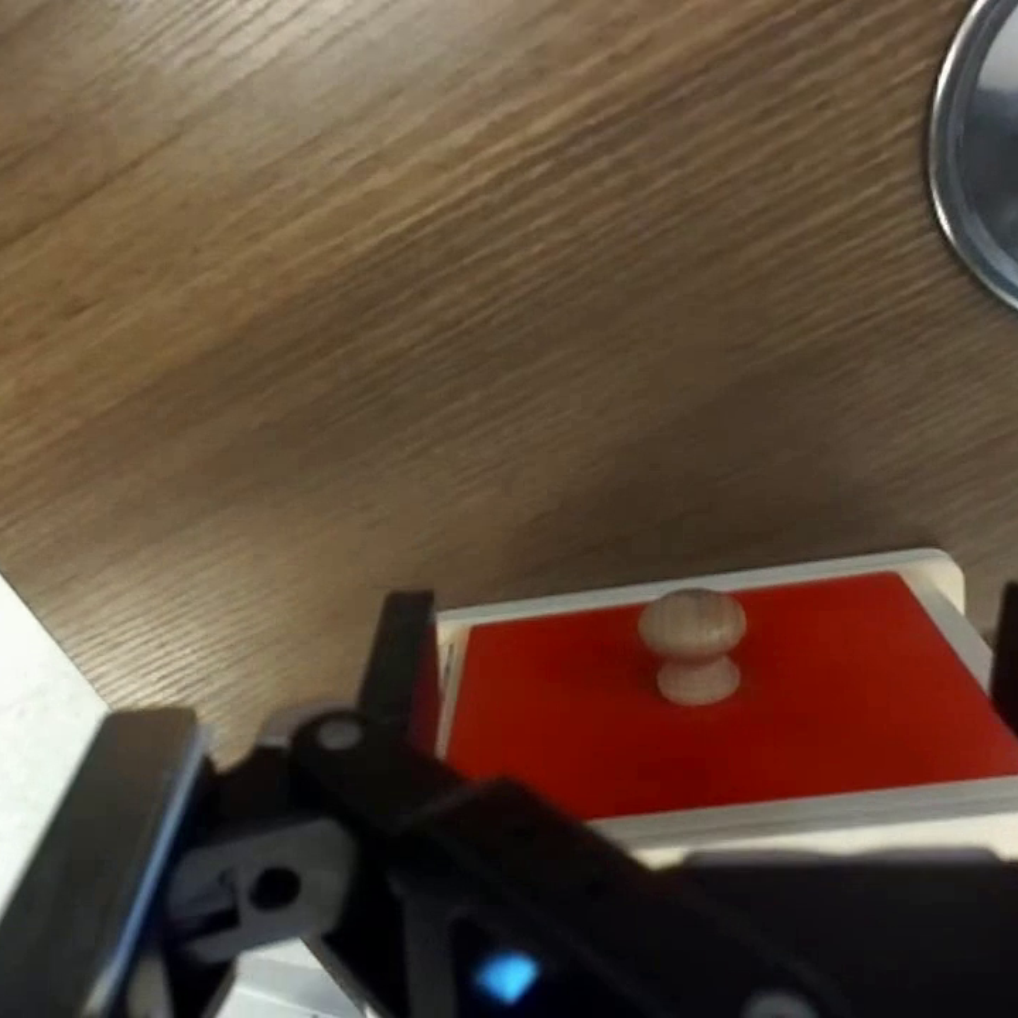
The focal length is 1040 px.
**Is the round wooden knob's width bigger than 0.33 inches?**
yes

